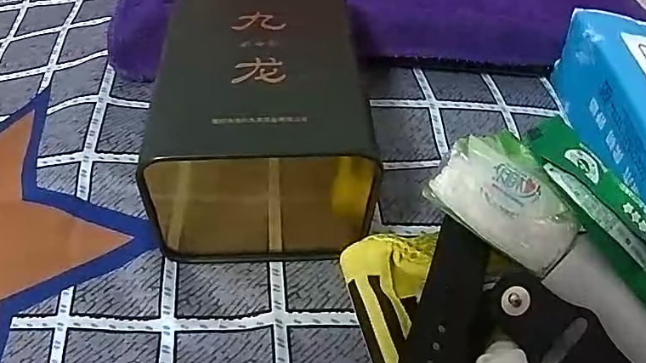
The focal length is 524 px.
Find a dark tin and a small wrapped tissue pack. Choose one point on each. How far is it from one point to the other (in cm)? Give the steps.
Dark tin: pixel (259, 118), depth ≈ 16.6 cm
Small wrapped tissue pack: pixel (497, 195), depth ≈ 16.5 cm
Difference in the image plane ≈ 8.2 cm
Depth difference = 16.6 − 16.5 = 0.1 cm
Total distance = √(difference in the image plane² + depth difference²) = √(8.2² + 0.1²) = 8.2 cm
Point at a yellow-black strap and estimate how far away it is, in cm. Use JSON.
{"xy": [383, 297], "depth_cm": 17.7}
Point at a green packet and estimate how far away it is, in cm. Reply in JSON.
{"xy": [633, 254], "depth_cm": 14.3}
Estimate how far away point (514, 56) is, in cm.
27.0
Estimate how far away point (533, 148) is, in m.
0.17
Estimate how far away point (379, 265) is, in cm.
18.2
